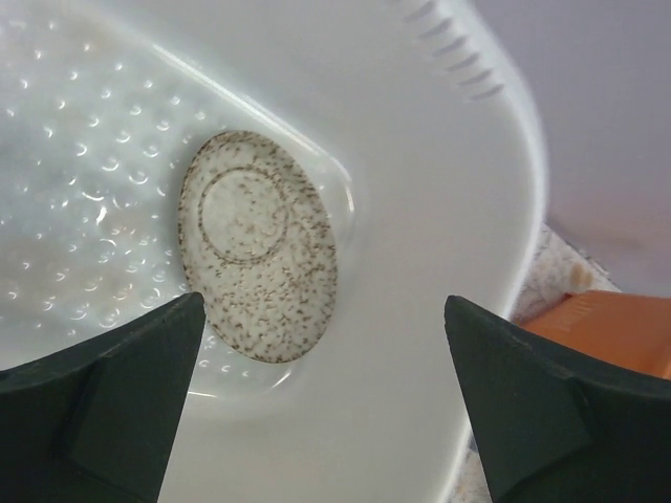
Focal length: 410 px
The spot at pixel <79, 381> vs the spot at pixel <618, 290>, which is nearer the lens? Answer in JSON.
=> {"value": "spot at pixel <79, 381>"}
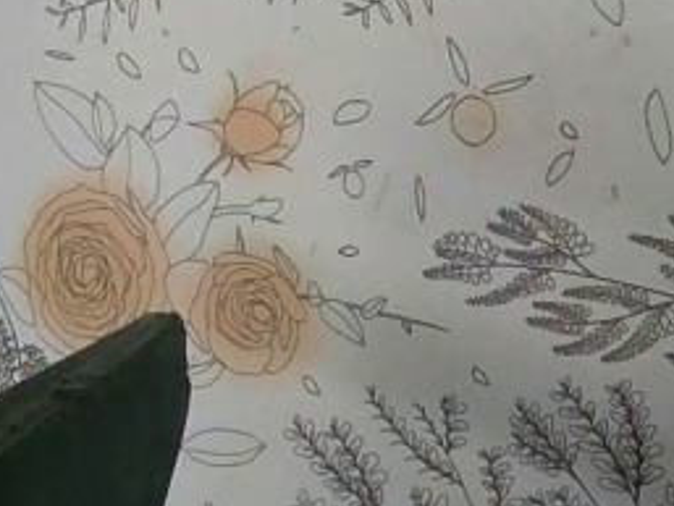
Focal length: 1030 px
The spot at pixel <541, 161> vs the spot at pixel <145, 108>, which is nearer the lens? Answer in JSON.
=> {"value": "spot at pixel <541, 161>"}
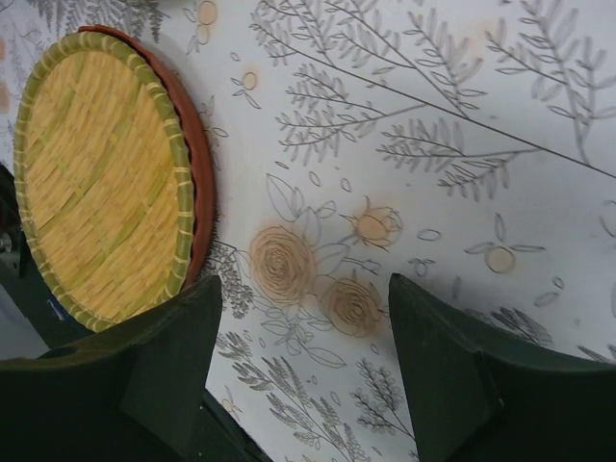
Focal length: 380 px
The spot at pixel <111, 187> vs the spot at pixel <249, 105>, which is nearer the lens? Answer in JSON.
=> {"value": "spot at pixel <249, 105>"}
